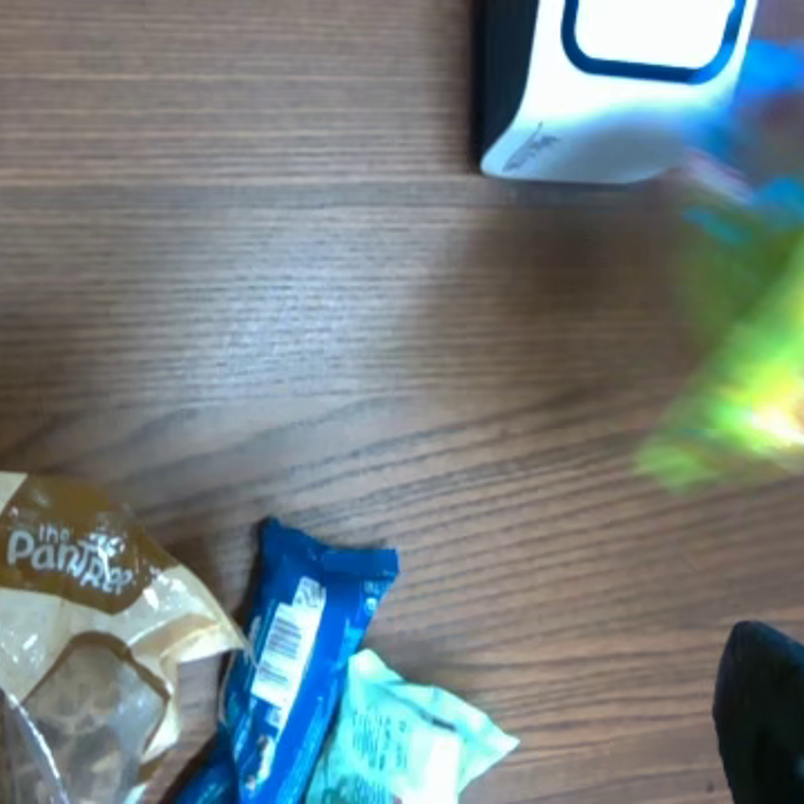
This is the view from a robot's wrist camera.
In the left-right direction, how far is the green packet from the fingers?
Should be 3.5 centimeters right.
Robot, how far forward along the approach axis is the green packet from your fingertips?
Roughly 12.5 centimeters.
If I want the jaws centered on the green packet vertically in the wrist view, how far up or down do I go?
Roughly 17.2 centimeters down.
